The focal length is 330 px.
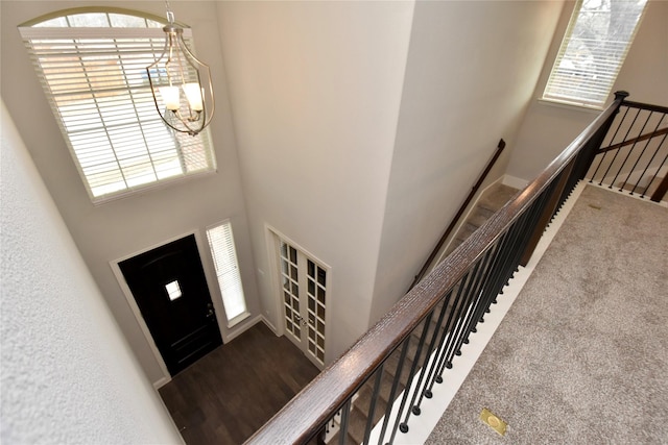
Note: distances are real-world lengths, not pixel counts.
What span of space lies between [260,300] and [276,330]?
559 mm

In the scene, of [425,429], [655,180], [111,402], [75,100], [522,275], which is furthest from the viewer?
[655,180]

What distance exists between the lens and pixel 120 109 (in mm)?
3166

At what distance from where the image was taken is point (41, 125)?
9.30 ft

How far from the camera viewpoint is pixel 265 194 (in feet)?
13.4

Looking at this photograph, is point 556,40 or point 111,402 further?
point 556,40

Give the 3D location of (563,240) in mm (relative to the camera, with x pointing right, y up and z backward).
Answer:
(1882, -146, -2678)

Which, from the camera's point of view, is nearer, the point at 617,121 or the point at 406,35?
the point at 406,35

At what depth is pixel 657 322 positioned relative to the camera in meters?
1.97

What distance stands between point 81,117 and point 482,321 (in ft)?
12.1

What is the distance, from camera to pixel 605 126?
135 inches

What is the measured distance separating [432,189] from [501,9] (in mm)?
1782

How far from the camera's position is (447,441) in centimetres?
134

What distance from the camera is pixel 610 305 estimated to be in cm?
208

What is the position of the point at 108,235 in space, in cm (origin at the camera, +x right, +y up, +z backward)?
(-245, -14, -353)

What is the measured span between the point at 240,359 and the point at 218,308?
2.74ft

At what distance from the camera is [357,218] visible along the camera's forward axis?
9.96ft

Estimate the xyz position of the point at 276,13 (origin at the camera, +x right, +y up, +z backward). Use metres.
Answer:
(-0.50, 1.81, -2.81)

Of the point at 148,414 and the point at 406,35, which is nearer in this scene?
the point at 148,414

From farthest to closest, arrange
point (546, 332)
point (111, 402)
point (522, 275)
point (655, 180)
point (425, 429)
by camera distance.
point (655, 180)
point (522, 275)
point (546, 332)
point (425, 429)
point (111, 402)

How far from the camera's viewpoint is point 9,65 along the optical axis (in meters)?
2.57

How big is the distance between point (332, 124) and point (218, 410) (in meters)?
3.93

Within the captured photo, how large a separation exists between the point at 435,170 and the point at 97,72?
10.9 ft
